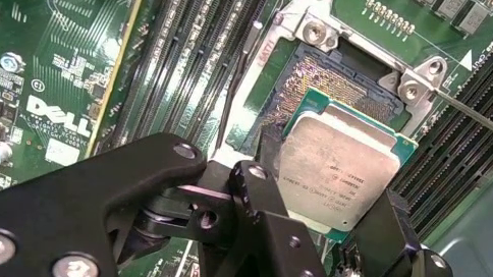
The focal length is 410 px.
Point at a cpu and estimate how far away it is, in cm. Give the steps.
Position in the image: (340, 176)
Edges: (284, 136), (379, 195)
Size in the image = sqrt((379 - 284)^2 + (195 - 136)^2) = 112 px
Physical size: about 4.3 cm
Depth = focal length * physical size / size in the image = 410 * 4.3 / 112 = 15.7 cm
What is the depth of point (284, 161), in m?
0.145
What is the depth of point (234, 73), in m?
0.162
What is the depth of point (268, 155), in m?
0.134
